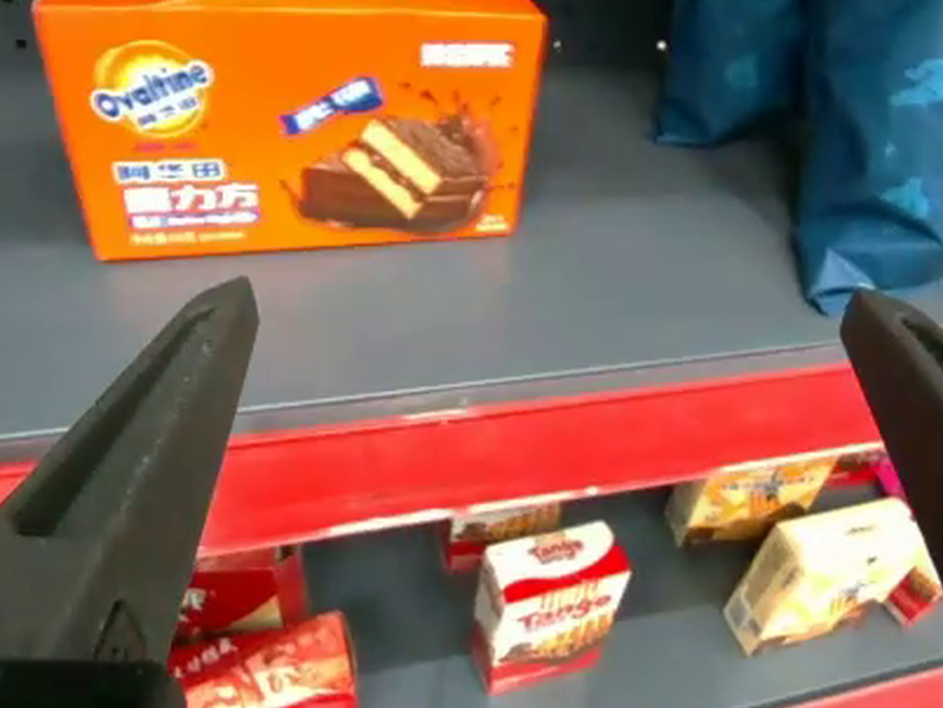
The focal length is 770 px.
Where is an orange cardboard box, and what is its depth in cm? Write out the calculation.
Pixel: (292, 109)
Opposite edges: (56, 112), (532, 128)
Size in pixels = sqrt((532 - 56)^2 + (128 - 112)^2) = 476 px
True size ≈ 17.7 cm
Depth = focal length * true size / size in pixels = 770 * 17.7 / 476 = 28.6 cm
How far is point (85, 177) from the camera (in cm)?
28.6
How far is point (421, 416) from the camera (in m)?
0.271
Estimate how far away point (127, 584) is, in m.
0.080
